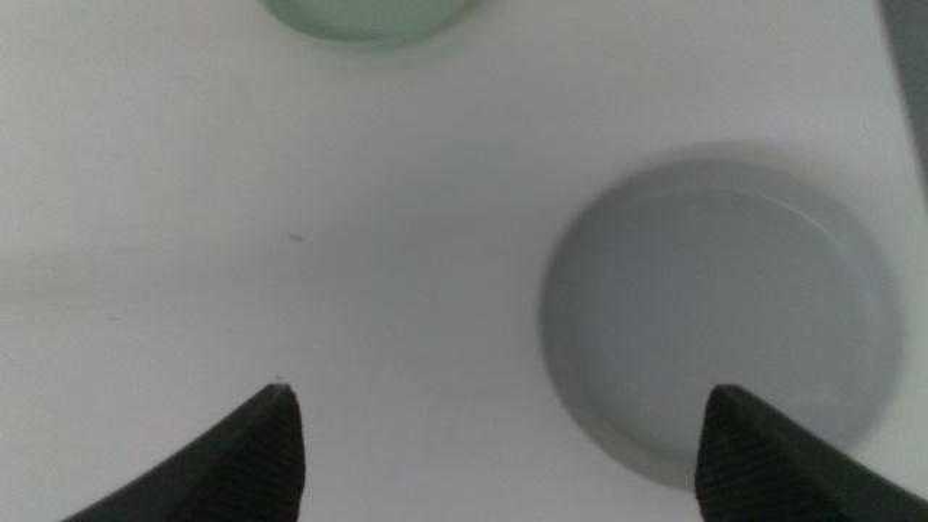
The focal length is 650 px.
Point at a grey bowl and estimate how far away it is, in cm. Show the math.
Location: (725, 319)
Opposite edges: (544, 360), (893, 273)
Span in the image = √((893 − 544)² + (360 − 273)²) = 360 px
Physical span ≈ 19.5 cm
Distance from the camera = focal length × physical span ÷ span in the image = 650 × 19.5 ÷ 360 = 35.2 cm
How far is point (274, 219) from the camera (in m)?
0.417
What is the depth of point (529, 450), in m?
0.358
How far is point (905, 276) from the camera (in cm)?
35.9
